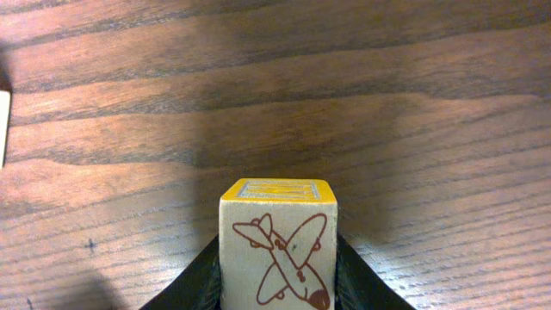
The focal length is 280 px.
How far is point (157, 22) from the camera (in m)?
0.10
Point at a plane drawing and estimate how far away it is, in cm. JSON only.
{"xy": [291, 275], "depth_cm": 7.3}
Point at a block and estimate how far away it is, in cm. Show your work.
Position in the image: (278, 211)
Opposite edges: (219, 244), (336, 244)
Size in the image = 336 - 219 = 117 px
Real size ~ 3.0 cm
Distance = focal length * real size / size in the image = 280 * 3.0 / 117 = 7.2 cm
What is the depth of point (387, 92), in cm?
9.2
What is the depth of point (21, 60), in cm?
10.4
